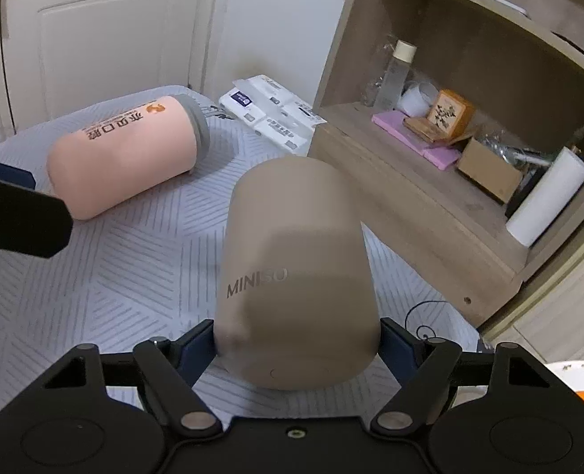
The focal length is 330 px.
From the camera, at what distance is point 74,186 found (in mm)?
171

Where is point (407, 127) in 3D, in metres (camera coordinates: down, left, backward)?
(-0.209, -0.216, -0.578)

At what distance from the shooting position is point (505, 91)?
541mm

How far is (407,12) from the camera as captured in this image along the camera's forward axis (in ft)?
1.76

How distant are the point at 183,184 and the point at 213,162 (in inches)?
1.50

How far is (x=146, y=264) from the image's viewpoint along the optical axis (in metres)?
0.20

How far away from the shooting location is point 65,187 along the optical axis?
169 millimetres

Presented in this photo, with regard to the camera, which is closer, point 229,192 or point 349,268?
point 349,268

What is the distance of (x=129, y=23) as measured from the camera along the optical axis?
35.35 inches

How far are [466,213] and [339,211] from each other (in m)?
0.43

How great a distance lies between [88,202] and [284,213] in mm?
136

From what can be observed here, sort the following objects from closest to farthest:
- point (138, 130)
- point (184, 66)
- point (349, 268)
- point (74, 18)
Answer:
point (349, 268) < point (138, 130) < point (74, 18) < point (184, 66)

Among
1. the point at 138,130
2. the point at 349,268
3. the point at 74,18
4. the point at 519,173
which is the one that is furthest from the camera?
the point at 74,18

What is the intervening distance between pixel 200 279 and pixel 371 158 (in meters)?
0.42

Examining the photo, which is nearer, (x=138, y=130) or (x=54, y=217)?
(x=54, y=217)

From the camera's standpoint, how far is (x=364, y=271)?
12.9cm

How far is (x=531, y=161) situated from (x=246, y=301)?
64.3 centimetres

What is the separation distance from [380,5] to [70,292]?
2.055 feet

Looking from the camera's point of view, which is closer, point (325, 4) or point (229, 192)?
point (229, 192)

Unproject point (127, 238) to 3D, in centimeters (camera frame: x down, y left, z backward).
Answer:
(0.0, 11.1, -20.4)

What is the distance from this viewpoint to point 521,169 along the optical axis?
0.49 metres

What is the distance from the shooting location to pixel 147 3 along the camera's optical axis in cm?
88.4

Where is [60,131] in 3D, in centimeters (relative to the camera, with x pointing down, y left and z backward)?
(-11.0, 23.6, -26.6)
